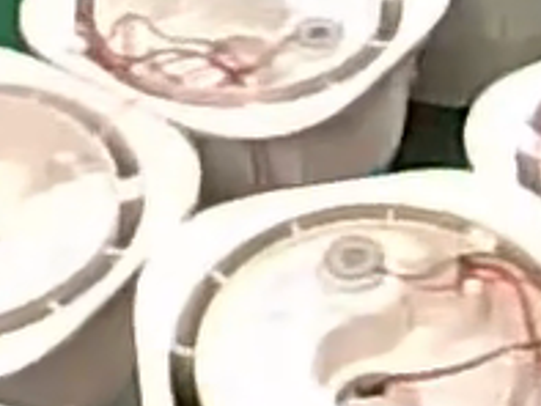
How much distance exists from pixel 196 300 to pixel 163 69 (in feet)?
0.363

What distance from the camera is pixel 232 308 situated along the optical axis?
51.6cm

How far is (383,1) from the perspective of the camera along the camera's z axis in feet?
2.063

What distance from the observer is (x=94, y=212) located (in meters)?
0.553

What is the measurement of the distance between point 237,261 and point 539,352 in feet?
0.327

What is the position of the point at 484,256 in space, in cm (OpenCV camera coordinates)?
(6.8, 1.7, 53.0)

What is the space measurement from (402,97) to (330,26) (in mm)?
52

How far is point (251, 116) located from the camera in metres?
0.592

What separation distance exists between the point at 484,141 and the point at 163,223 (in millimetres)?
114

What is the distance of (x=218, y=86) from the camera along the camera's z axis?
1.964ft

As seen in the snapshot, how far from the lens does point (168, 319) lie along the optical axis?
0.511m

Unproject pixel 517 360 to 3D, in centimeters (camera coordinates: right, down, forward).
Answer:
(7.4, 4.7, 50.0)

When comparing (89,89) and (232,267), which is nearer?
(232,267)

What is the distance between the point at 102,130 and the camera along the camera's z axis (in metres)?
0.576

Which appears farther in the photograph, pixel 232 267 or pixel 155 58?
pixel 155 58

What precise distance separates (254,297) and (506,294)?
7.9cm

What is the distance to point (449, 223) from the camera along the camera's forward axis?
0.537 m

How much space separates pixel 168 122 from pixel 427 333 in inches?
4.58

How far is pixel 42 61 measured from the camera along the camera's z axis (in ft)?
1.987

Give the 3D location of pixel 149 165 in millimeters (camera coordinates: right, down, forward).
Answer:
(-40, -12, 563)
